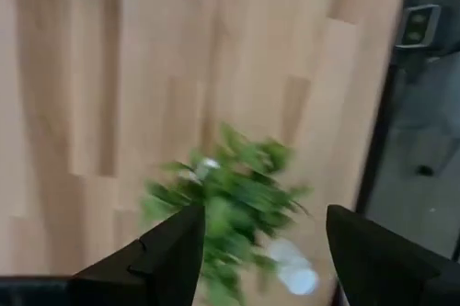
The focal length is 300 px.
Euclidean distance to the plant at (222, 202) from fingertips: 12 centimeters
